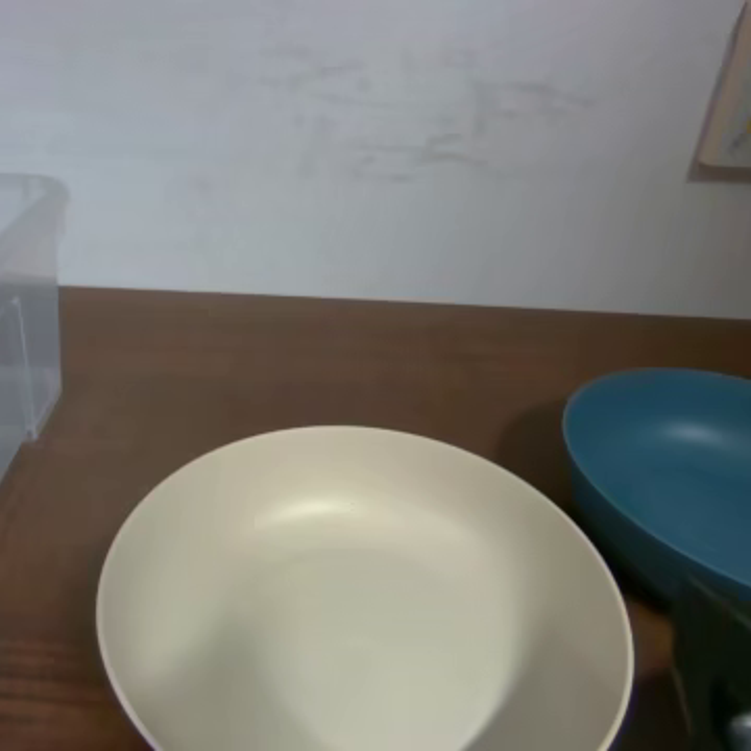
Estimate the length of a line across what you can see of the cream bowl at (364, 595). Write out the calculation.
True size ≈ 20.0 cm
Opposite edges: (99, 588), (618, 588)
Apparent size = 618 - 99 = 519 px
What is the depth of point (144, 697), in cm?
23.4
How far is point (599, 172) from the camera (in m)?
0.568
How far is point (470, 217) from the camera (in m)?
0.589
